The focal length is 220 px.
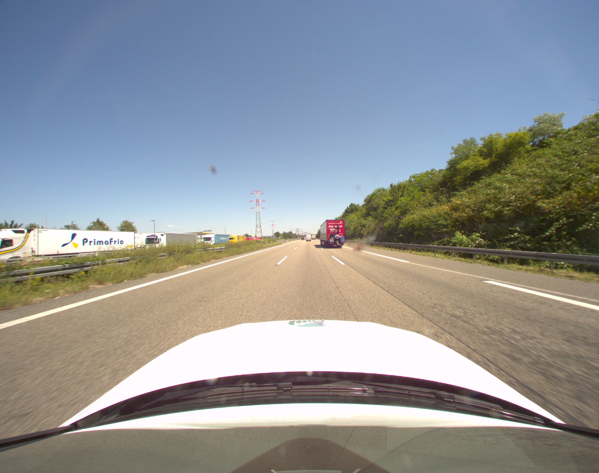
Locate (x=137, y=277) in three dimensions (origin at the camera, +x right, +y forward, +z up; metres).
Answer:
(-6.57, 8.85, -1.67)

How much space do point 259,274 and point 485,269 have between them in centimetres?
968

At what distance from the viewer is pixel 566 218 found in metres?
10.8

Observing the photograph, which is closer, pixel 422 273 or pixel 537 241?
pixel 422 273

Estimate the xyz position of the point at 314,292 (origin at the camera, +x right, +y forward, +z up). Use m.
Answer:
(0.29, 6.20, -1.56)

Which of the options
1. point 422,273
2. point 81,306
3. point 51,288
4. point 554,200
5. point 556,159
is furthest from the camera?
point 556,159

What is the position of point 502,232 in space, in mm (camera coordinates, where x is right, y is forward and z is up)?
(12786, 14398, 183)

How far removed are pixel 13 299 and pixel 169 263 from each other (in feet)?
21.6

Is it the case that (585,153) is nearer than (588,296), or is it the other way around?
(588,296)

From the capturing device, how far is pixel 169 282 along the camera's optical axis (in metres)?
7.99

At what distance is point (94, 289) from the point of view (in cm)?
699

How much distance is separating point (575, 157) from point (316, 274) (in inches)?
606

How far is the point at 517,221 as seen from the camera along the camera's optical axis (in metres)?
13.4

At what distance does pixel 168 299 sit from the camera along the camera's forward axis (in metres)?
5.69

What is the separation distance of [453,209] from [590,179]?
1040 cm

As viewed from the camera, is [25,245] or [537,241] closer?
[537,241]

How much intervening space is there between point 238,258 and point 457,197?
19.6 meters

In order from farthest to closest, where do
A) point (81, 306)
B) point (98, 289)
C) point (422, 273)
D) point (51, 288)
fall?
point (422, 273) → point (98, 289) → point (51, 288) → point (81, 306)

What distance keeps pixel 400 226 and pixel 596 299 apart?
2488 cm

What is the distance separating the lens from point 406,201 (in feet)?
95.6

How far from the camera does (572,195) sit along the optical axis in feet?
35.2

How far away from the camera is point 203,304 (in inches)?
206

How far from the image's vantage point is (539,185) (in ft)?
41.6
